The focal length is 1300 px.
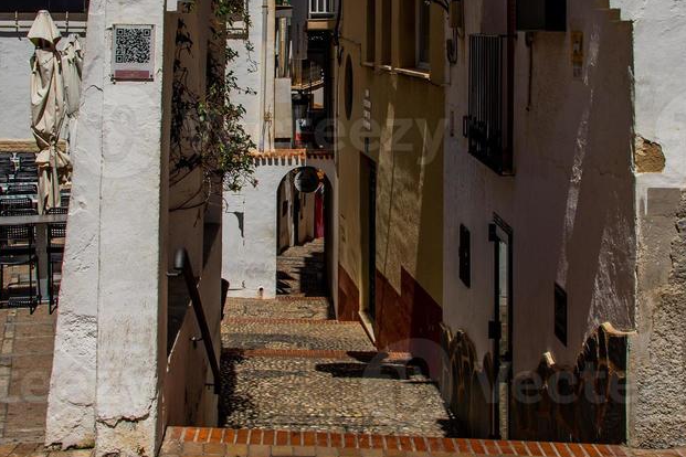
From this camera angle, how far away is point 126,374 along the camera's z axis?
7246 millimetres

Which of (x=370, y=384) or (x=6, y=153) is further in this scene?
(x=6, y=153)

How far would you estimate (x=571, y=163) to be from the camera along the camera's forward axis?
29.3ft

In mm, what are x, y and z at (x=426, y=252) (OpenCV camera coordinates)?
(1040, 291, 15998)

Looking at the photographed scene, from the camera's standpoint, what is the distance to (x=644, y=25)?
736 centimetres

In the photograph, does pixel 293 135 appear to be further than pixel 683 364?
Yes

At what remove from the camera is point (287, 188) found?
34219 mm

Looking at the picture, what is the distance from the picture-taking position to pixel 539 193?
394 inches

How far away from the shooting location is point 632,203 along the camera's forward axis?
7494mm

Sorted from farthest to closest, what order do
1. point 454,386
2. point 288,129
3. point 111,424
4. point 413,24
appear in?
point 288,129, point 413,24, point 454,386, point 111,424

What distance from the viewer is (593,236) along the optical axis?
8330mm

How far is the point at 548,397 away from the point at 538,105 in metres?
2.30

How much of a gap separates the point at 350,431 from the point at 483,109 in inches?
129

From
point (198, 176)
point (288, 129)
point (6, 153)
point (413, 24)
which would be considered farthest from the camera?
point (288, 129)

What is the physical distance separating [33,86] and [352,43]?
1137cm

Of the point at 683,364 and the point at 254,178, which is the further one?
the point at 254,178

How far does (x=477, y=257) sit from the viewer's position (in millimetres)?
12966

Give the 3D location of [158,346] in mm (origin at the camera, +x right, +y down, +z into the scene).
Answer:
(-1014, 649, 7404)

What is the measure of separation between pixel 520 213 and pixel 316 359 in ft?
19.4

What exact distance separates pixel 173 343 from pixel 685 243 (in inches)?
139

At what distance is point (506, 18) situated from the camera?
439 inches

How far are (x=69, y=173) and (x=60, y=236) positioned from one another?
1157mm

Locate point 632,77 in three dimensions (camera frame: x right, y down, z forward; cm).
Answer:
(169, -88, 741)
